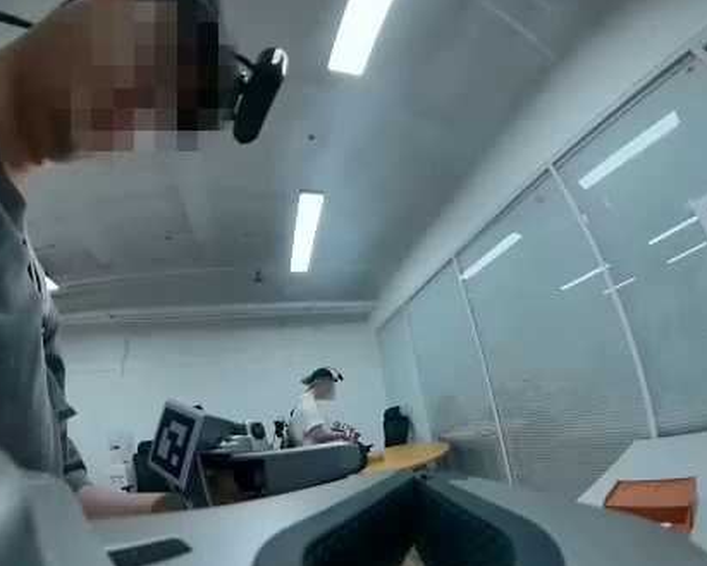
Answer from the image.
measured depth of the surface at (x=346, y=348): 13.0 feet.
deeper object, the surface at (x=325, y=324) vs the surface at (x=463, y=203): The surface at (x=325, y=324).
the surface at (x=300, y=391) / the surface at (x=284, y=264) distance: 6.3 feet.
